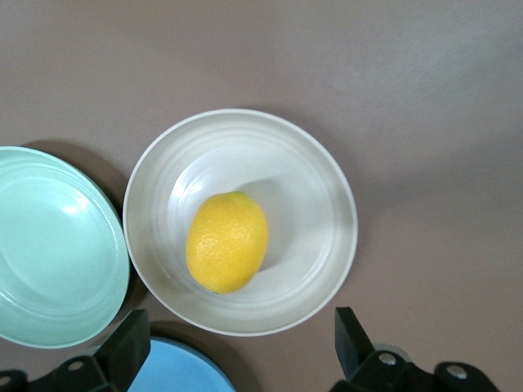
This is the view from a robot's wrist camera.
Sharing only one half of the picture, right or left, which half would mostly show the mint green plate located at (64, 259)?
Left.
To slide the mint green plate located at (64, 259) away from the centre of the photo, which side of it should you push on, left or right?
Right.
